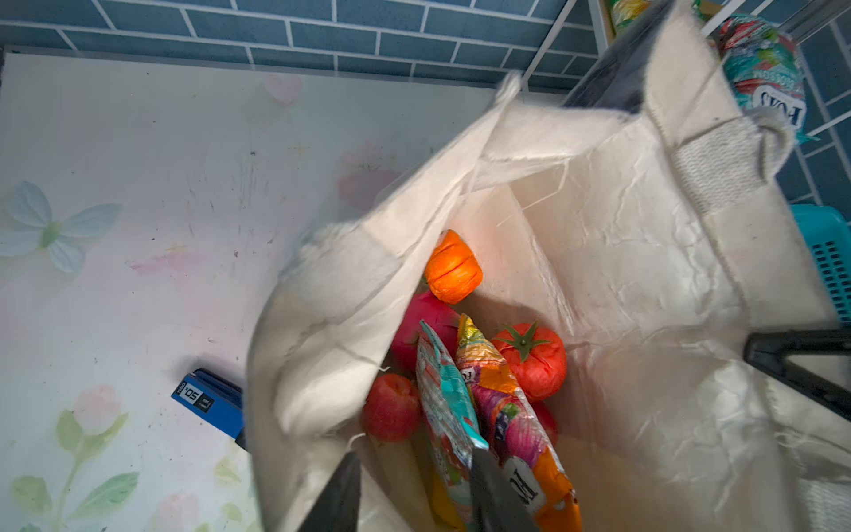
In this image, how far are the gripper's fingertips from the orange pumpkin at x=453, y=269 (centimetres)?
Distance is 21.3cm.
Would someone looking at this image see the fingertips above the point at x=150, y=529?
Yes.
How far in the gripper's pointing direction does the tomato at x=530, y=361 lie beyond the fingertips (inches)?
Around 5.7in to go.
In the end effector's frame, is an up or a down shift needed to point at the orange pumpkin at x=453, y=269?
Shift down.
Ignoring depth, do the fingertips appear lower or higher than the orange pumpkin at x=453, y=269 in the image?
The fingertips are lower in the image.
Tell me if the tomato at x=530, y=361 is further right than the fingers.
Yes
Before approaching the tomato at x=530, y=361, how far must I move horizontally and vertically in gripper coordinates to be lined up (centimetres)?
Shift 10.4cm right and 8.1cm down.
